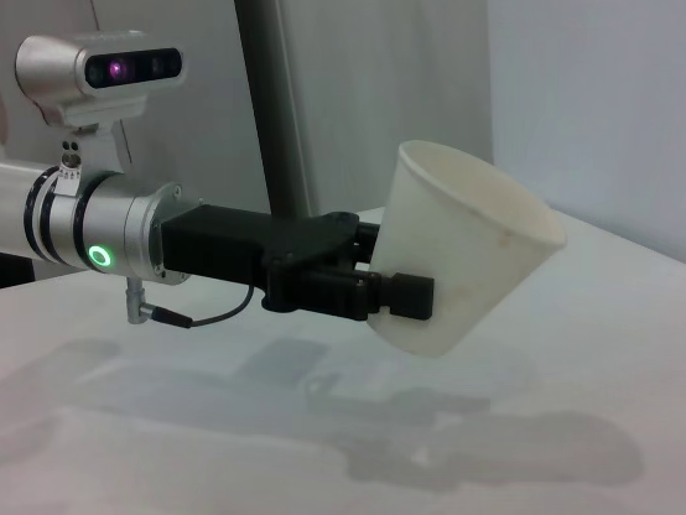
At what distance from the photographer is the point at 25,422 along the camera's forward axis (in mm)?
485

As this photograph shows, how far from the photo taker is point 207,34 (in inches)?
70.07

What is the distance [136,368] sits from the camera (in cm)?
53.8

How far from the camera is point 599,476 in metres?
0.38

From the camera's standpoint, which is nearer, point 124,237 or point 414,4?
point 124,237

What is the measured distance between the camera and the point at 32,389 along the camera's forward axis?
524mm

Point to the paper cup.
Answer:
[462,249]

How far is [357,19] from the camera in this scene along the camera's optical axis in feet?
4.77

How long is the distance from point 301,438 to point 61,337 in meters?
0.26

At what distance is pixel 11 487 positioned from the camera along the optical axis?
42.3cm

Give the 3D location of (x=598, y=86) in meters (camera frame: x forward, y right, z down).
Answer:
(0.654, 0.221, -0.148)

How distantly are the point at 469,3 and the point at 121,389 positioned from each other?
2.736ft

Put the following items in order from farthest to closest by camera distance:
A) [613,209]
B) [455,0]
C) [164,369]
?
1. [455,0]
2. [613,209]
3. [164,369]

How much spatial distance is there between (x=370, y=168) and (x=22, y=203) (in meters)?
1.20

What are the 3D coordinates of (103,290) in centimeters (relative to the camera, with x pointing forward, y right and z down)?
(68.2, -21.7, 3.0)

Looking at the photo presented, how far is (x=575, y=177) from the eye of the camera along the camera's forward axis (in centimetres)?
71.2

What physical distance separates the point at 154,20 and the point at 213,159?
0.34m

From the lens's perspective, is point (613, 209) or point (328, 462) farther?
point (613, 209)
